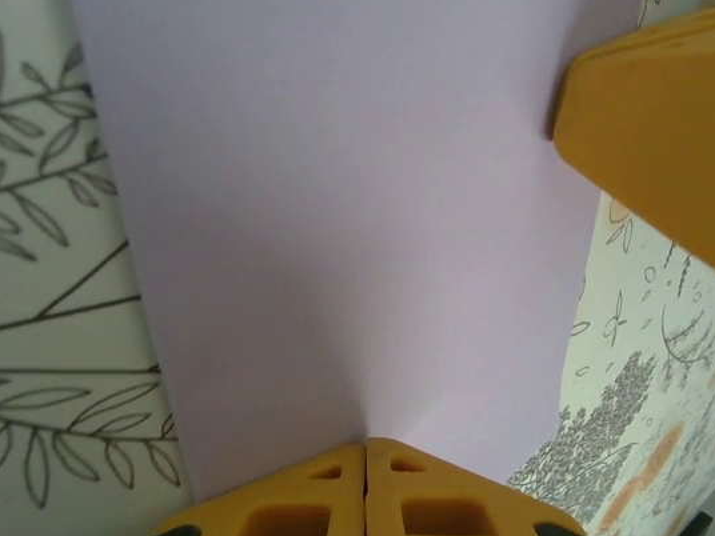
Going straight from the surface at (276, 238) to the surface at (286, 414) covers 1.1 inches.
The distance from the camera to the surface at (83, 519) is 2.4 inches.
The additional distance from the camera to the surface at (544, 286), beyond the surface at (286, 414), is 1.5 inches.
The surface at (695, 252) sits 3.1 inches from the camera.
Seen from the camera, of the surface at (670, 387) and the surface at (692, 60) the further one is the surface at (670, 387).
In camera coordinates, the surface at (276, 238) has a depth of 2.6 inches.
